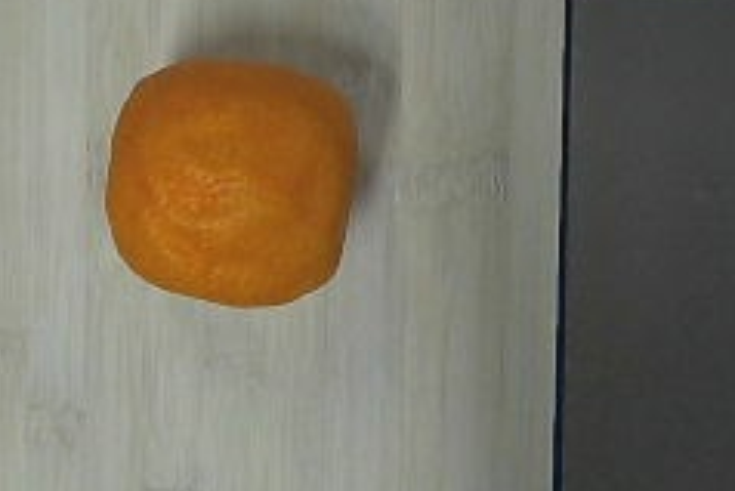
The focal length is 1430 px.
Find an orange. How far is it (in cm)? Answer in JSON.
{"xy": [226, 152], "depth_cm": 38.9}
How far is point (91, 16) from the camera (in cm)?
45.3
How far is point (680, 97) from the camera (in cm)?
46.5
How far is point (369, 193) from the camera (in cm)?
45.8
